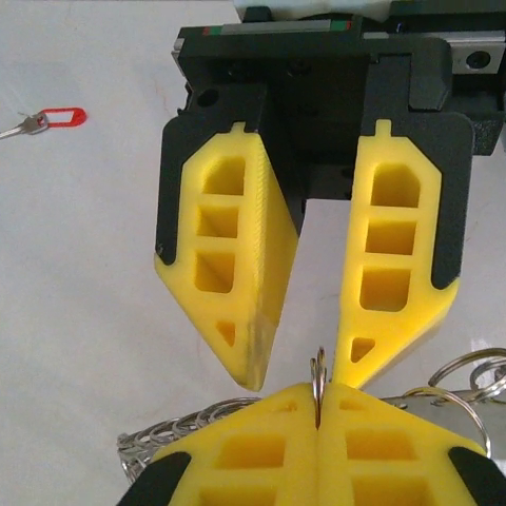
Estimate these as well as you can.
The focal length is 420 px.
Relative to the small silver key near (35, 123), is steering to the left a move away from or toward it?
Toward.
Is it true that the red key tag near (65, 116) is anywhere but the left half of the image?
No.
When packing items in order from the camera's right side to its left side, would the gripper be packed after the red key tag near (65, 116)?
No.
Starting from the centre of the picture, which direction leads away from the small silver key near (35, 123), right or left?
Right.
